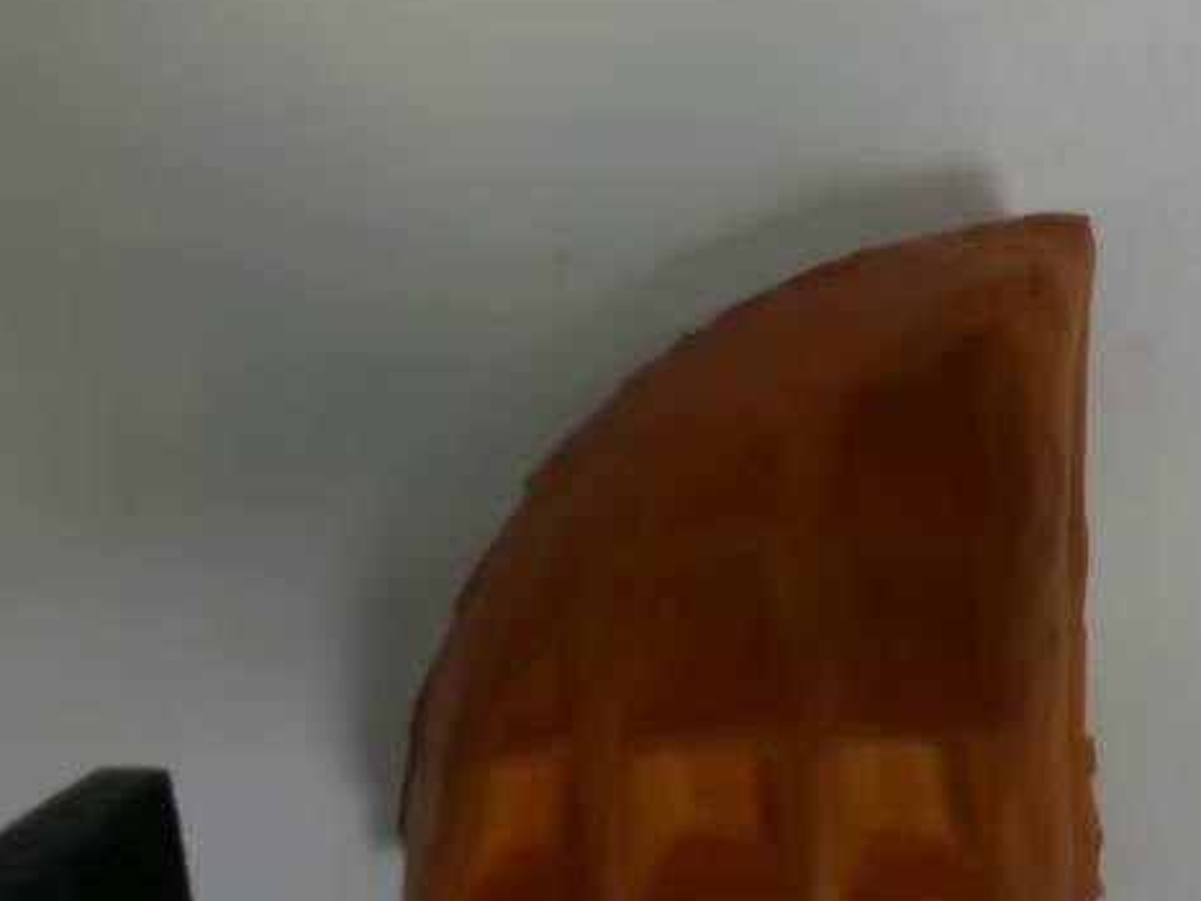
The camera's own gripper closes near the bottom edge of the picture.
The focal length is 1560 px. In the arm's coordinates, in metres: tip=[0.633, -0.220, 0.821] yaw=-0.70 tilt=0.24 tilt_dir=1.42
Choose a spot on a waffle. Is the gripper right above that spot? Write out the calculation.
Waffle: at (778, 625)
Spot straight below the gripper: (846, 695)
Error right in the picture ≈ -0.007 m
Error up in the picture ≈ 0.007 m
Picture right, in the arm's axes = (cos(yaw), sin(yaw)) = (cos(-0.70), sin(-0.70)) = (0.765, -0.644)
Picture up, in the arm's axes = (-sin(yaw), cos(yaw)) = (0.644, 0.765)
Move = error right × picture right + error up × picture up = -0.007 × (0.765, -0.644) + 0.007 × (0.644, 0.765) = (-0.001, 0.010) m
Target = tip + move = (0.633, -0.220) + (-0.001, 0.010) = (0.632, -0.210) m
Distance to move = √((-0.001)² + 0.010²) = 0.010 m
Lined up (within 0.02 m)? 0.010 < 0.02, so yes
